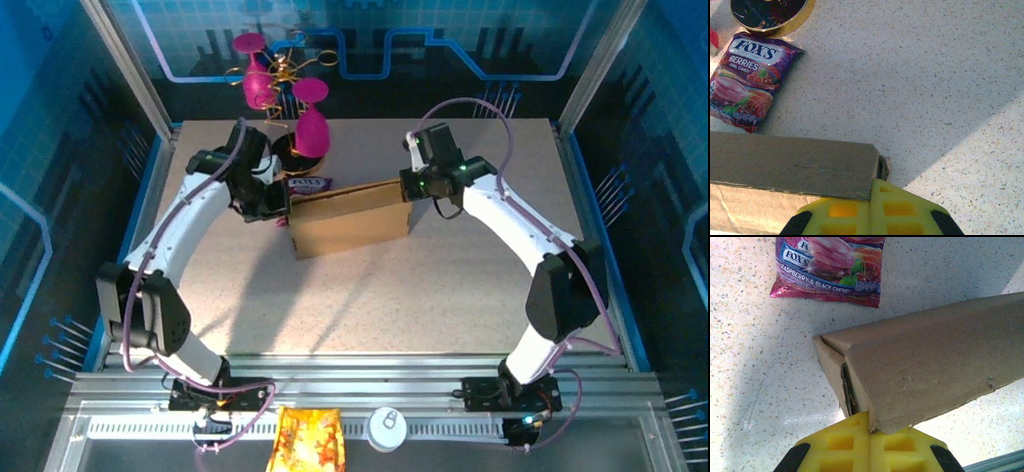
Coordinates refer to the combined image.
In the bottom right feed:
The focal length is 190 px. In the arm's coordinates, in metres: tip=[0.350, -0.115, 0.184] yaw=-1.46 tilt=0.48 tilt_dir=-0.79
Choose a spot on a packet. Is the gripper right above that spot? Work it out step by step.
Packet: at (829, 266)
Going straight down, the gripper lands at: (822, 360)
Gap right in the picture ≈ 0.008 m
Gap up in the picture ≈ 0.105 m
Picture right, in the arm's axes = (cos(yaw), sin(yaw)) = (cos(-1.46), sin(-1.46)) = (0.111, -0.994)
Picture up, in the arm's axes = (-sin(yaw), cos(yaw)) = (0.994, 0.111)
Move = gap right × picture right + gap up × picture up = 0.008 × (0.111, -0.994) + 0.105 × (0.994, 0.111) = (0.105, 0.004) m
Goal = tip + move = (0.350, -0.115) + (0.105, 0.004) = (0.455, -0.111) m
Distance to move = √(0.105² + 0.004²) = 0.105 m
Lined up (within 0.02 m)? 0.105 ≥ 0.02, so no
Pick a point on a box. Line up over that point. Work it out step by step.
Box: at (926, 369)
Going straight down, the gripper lands at: (822, 360)
Gap right in the picture ≈ 0.029 m
Gap up in the picture ≈ 0.025 m, ignoring height (the point only appears below the landing spot because of the viewpoint)
Picture right, in the arm's axes = (cos(yaw), sin(yaw)) = (cos(-1.46), sin(-1.46)) = (0.111, -0.994)
Picture up, in the arm's axes = (-sin(yaw), cos(yaw)) = (0.994, 0.111)
Move = gap right × picture right + gap up × picture up = 0.029 × (0.111, -0.994) + 0.025 × (0.994, 0.111) = (0.028, -0.026) m
Goal = tip + move = (0.350, -0.115) + (0.028, -0.026) = (0.378, -0.141) m
Distance to move = √(0.028² + (-0.026)²) = 0.038 m
Lined up already (within 0.02 m)? 0.038 ≥ 0.02, so no
